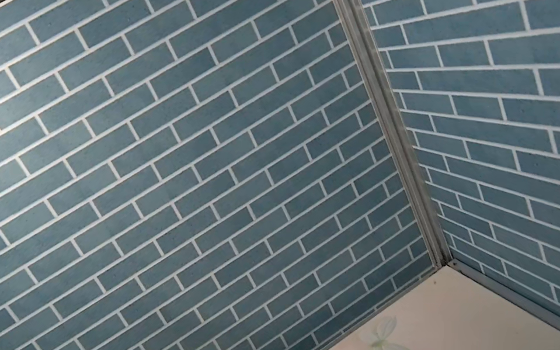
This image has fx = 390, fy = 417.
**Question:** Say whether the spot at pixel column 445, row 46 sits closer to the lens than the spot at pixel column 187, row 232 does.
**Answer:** Yes

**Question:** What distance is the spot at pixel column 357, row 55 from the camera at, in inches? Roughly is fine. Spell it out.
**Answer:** Thirty-one inches

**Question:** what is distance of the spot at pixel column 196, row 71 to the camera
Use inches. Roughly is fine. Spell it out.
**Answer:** Twenty-seven inches

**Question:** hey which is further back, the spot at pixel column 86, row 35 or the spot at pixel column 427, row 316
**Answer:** The spot at pixel column 427, row 316

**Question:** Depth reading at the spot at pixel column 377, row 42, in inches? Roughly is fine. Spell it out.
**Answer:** Thirty inches

